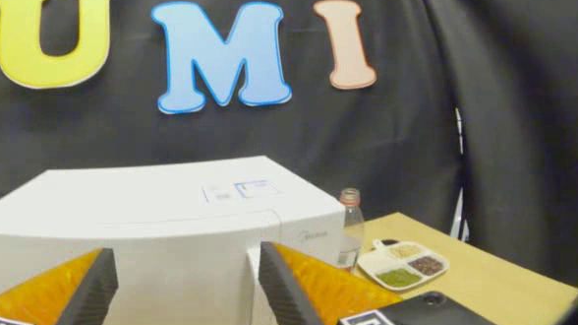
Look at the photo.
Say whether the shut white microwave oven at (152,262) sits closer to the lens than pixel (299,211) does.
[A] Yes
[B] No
A
